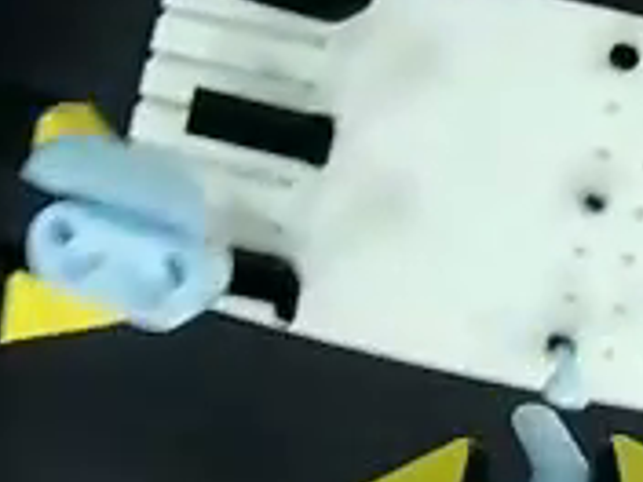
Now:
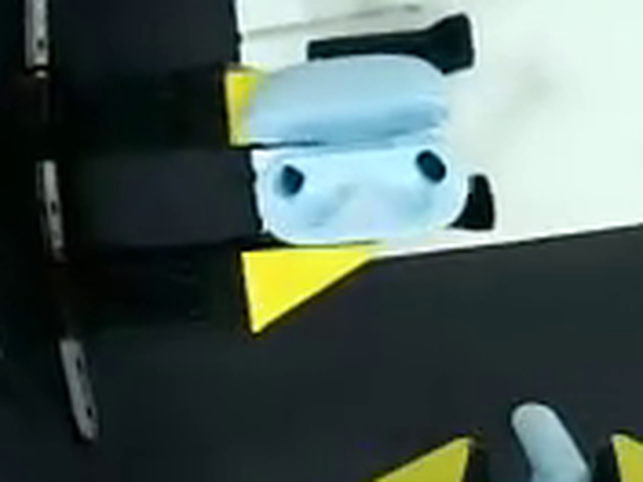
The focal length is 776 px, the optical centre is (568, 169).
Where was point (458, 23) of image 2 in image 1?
[323, 124]
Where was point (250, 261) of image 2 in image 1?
[15, 283]
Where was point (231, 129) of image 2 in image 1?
[24, 168]
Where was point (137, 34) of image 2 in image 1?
[72, 9]
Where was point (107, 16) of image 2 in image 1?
out of view
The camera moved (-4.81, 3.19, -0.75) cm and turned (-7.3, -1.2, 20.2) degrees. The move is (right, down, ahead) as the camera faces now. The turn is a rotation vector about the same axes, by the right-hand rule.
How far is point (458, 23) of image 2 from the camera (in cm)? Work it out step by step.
In image 1: (323, 124)
Lens distortion: too large to triangulate
Depth ≈ 27.3 cm
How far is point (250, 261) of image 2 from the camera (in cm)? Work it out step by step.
In image 1: (15, 283)
Lens distortion: too large to triangulate
Depth ≈ 17.6 cm
